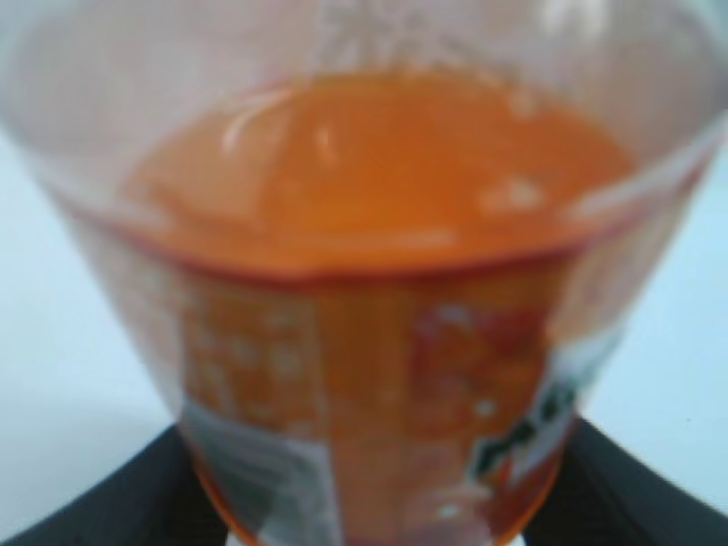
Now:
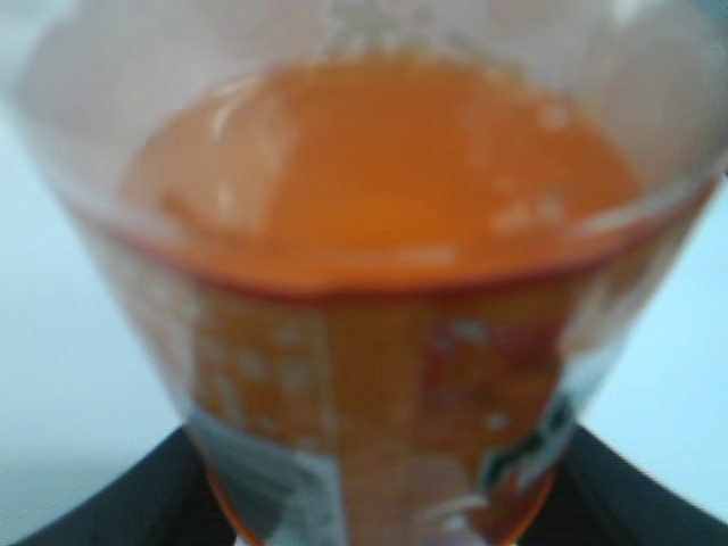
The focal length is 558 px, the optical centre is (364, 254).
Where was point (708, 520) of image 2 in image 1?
on the gripper
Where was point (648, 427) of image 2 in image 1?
out of view
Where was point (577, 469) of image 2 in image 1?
on the gripper
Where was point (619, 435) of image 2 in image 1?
out of view
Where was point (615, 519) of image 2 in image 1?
on the gripper
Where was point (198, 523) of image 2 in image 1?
on the gripper
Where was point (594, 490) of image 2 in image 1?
on the gripper
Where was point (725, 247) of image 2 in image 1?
out of view
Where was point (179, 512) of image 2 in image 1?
on the gripper
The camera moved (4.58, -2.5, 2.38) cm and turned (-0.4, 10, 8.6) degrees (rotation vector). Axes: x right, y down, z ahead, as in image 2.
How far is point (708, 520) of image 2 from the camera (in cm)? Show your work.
Same point in image 1: it moves with the camera, so can't triangulate
Depth by eye ≈ 7.0 cm
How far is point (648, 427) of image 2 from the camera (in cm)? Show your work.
Same point in image 1: out of view, so can't triangulate
Depth by eye ≈ 18.7 cm
